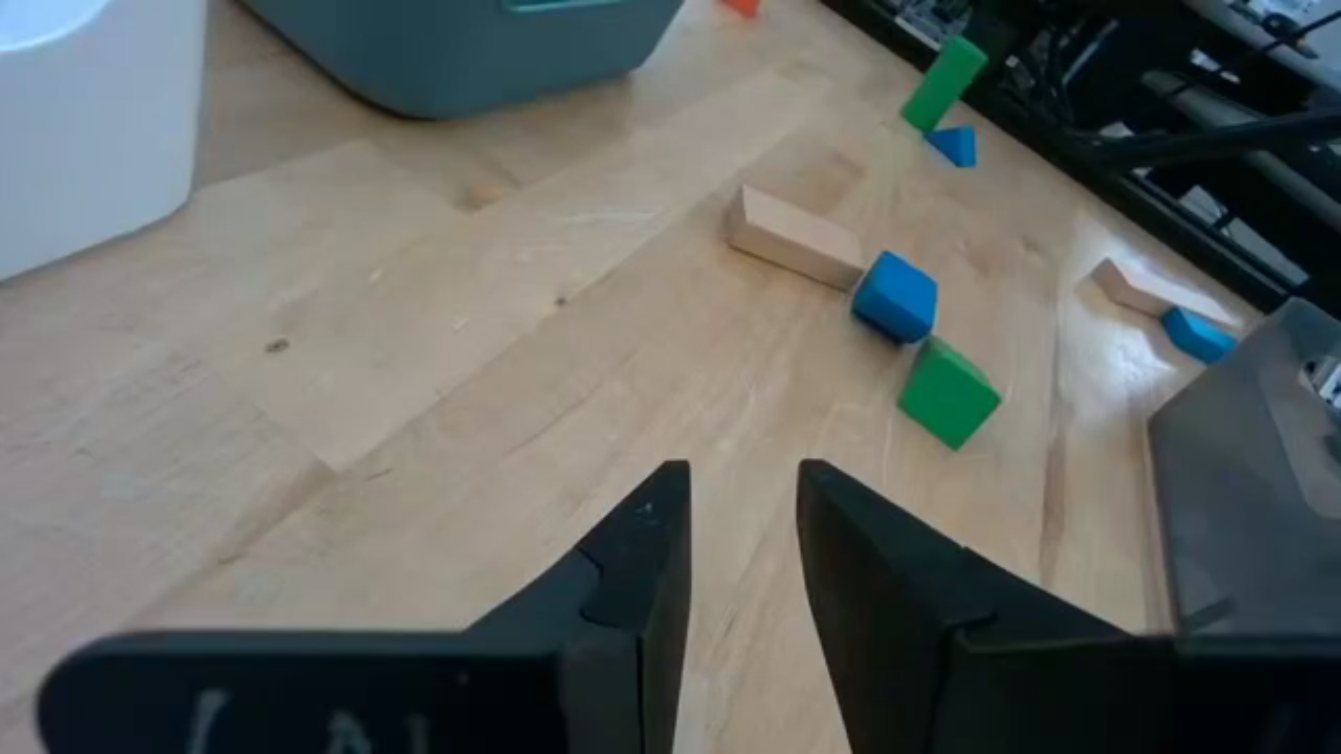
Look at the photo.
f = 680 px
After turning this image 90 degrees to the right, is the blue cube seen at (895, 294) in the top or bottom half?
bottom

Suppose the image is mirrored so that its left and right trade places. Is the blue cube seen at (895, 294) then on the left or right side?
left

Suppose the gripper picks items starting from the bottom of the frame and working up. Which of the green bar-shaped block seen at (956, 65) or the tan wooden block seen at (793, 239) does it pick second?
the green bar-shaped block

